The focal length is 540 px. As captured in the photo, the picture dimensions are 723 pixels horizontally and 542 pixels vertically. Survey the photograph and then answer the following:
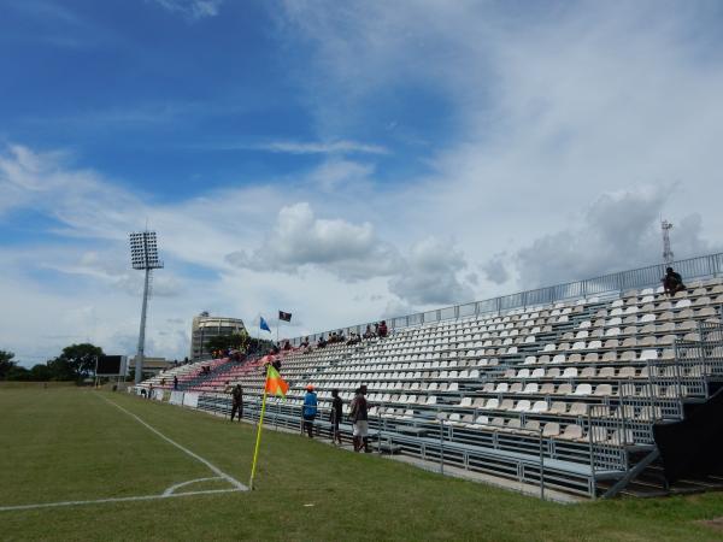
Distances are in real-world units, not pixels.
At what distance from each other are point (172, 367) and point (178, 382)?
1784cm

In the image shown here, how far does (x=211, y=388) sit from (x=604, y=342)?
1362 inches

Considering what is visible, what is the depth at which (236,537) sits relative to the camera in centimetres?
595

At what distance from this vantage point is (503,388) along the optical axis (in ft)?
50.0

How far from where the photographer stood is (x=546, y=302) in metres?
22.3

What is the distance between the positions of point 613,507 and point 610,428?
61.9 inches

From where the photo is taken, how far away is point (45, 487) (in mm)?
8867

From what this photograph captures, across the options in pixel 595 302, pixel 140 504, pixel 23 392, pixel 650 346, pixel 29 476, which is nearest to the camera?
pixel 140 504

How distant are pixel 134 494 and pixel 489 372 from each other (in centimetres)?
1173

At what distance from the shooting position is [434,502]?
7832 millimetres

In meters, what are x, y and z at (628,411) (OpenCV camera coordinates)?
(4.61, 2.42, 9.25)

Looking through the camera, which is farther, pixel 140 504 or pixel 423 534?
pixel 140 504

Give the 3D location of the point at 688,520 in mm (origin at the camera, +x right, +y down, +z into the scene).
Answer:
(4348, 3323, 7117)

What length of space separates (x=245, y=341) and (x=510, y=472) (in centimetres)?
5211

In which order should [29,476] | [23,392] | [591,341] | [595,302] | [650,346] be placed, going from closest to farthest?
[29,476], [650,346], [591,341], [595,302], [23,392]

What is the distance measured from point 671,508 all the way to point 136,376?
73.0 meters

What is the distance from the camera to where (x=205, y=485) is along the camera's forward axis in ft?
29.3

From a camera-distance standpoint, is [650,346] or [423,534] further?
[650,346]

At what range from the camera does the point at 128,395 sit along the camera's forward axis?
54.1m

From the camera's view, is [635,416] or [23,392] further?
[23,392]

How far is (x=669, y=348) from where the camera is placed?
40.4 ft

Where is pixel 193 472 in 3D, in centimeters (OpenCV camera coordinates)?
(-321, 385, 1023)

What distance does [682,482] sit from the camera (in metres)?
9.19
